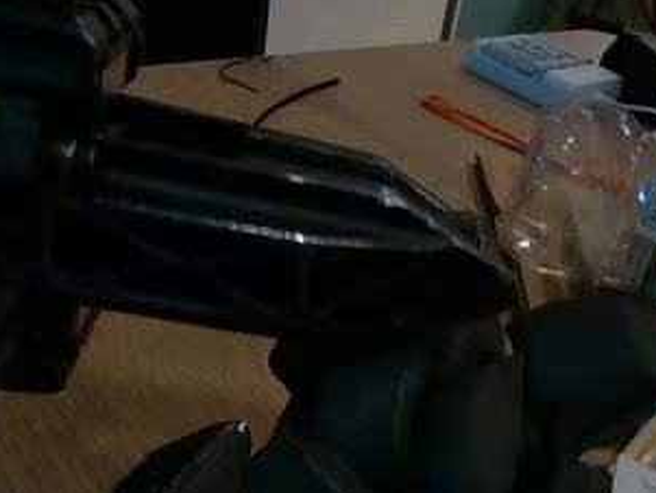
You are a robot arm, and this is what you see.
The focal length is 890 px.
range to pixel (105, 44):
13.6 centimetres
pixel (131, 42) z-depth:
15.6 centimetres
more distant: pixel (609, 217) or pixel (358, 158):
Pixel (609, 217)
nearest to cam (pixel (532, 59)|pixel (360, 463)):
Pixel (360, 463)
